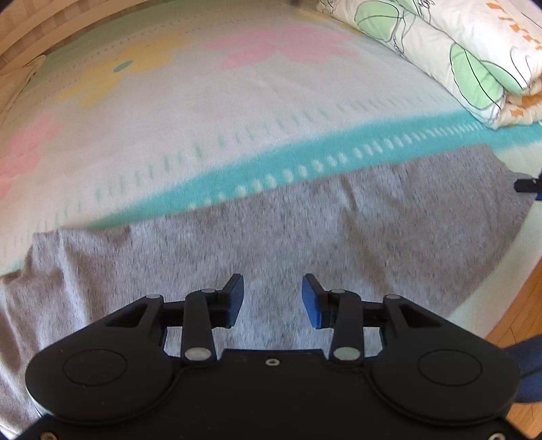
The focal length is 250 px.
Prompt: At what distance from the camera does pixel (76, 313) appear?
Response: 18.6 cm, roughly.

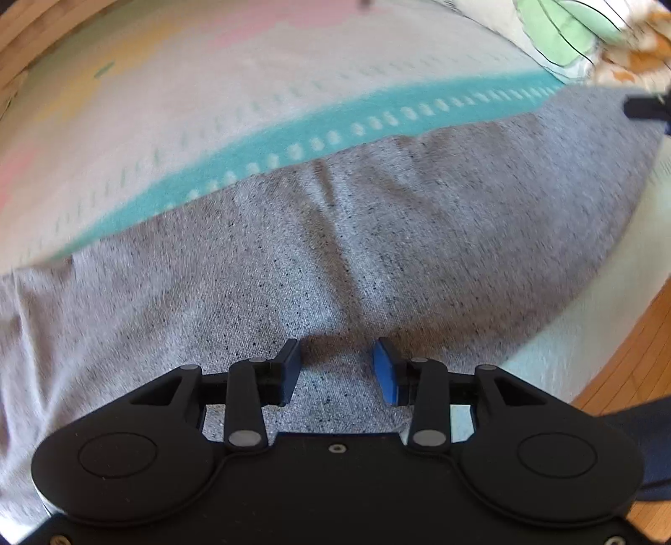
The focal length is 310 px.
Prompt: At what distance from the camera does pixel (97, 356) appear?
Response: 17.2 cm, roughly.

